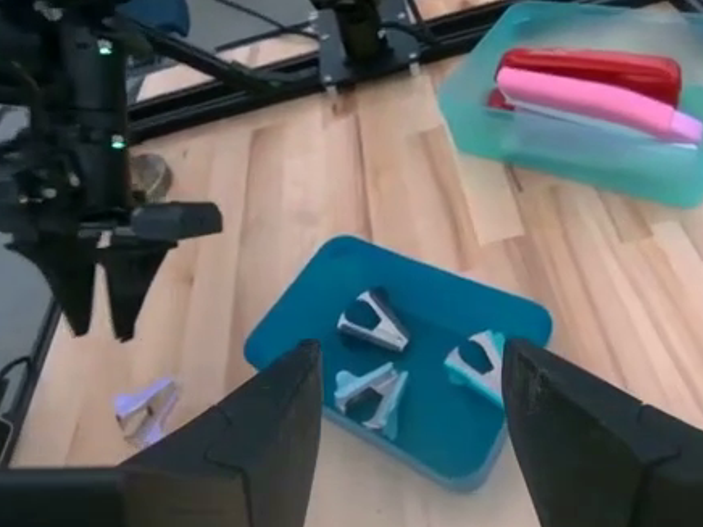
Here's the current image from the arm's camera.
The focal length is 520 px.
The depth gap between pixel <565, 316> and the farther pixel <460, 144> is fourteen centimetres.
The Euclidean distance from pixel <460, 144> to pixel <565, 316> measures twenty-two centimetres.
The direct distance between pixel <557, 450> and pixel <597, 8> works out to fifty-seven centimetres.
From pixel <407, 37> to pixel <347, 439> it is fifty centimetres.
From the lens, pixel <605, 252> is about forty-two centimetres away.
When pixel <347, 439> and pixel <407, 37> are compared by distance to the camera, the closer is pixel <347, 439>.
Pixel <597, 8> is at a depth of fifty-two centimetres.
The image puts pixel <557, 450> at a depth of eight centimetres.
